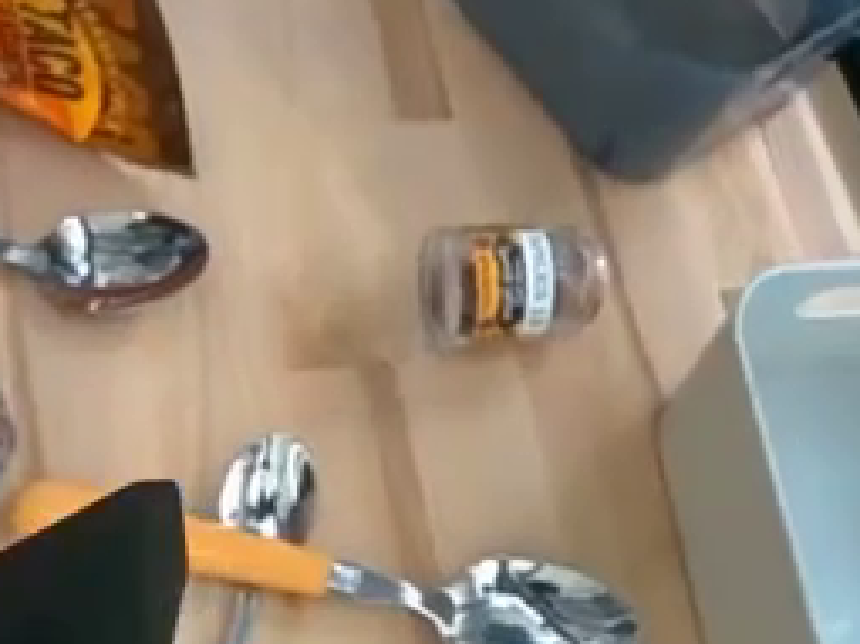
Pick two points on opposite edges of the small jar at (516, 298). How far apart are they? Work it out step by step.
Actual size ≈ 3.7 cm
Endpoints: (516, 227), (516, 338)
Size in the image = 338 − 227 = 111 px
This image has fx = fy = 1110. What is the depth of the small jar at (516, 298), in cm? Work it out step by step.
Depth = focal length × actual size / size in the image = 1110 × 3.7 / 111 = 37.0 cm
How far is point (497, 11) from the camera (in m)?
0.427
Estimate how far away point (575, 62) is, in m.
0.400
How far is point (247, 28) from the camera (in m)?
0.423
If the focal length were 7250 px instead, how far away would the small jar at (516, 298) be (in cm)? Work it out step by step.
Depth = focal length × actual size / size in the image = 7250 × 3.7 / 111 = 241.7 cm
